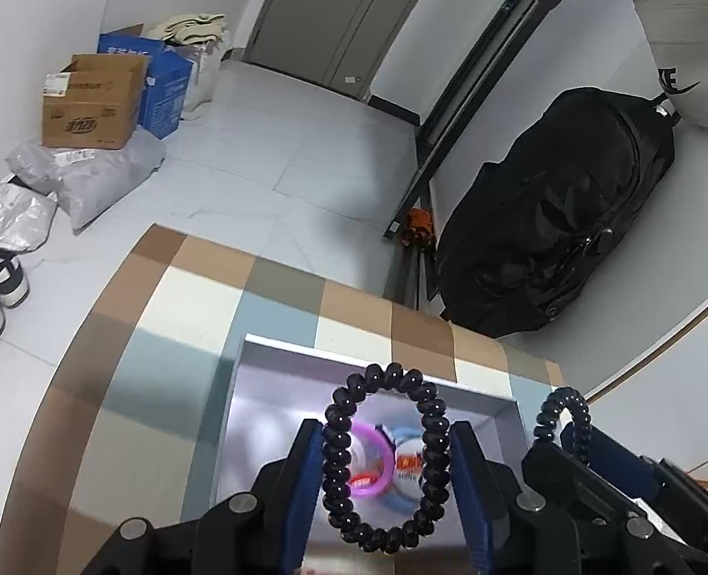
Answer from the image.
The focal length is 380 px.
Operator: If I drew a straight line from the point at <505, 572> to the point at <261, 97>, how long would it be? Use centimetres. Just the number.
Robot: 197.5
Operator: what is distance between the point at <582, 472> and the point at <672, 460>
Use centimetres. Just the number.
Robot: 93.2
Operator: Need the camera-distance difference: the point at <650, 434> minus the point at <618, 530>. Use centimetres. Just the number.
Robot: 45.1
Operator: Compare the depth of the point at <505, 572> and the point at <454, 94>. Which is farther?
Robot: point at <454, 94>
